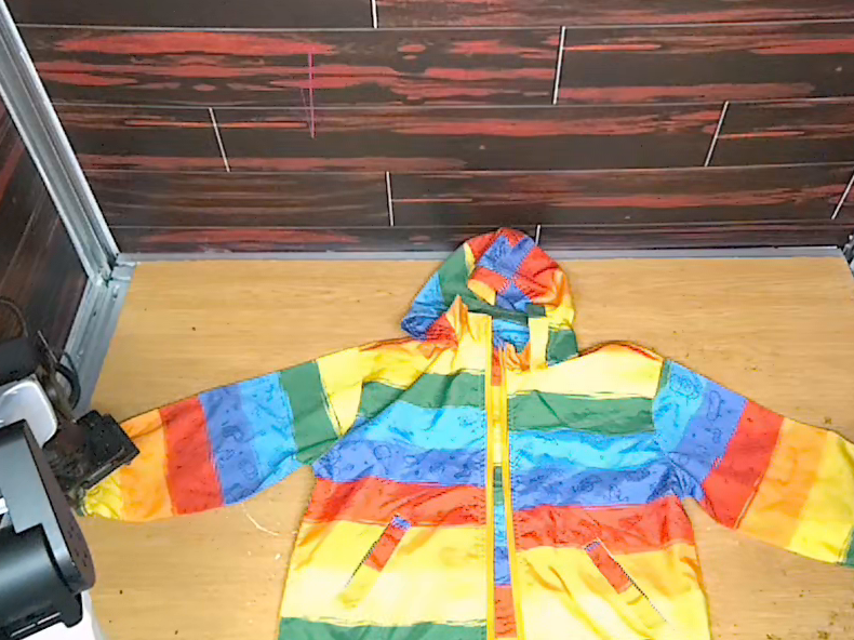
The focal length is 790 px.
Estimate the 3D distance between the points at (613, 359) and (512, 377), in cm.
13.9
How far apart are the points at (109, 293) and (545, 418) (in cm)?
68.9
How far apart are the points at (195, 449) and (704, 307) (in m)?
0.741
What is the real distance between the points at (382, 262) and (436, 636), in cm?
57.8
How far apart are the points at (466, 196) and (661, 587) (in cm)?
59.8
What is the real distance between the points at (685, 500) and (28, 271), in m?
0.909
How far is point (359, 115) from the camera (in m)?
1.050
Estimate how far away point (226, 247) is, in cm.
126.5
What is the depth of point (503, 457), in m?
0.997
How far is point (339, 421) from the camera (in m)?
1.033
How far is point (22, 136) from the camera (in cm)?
105.0
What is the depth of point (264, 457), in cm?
100.5
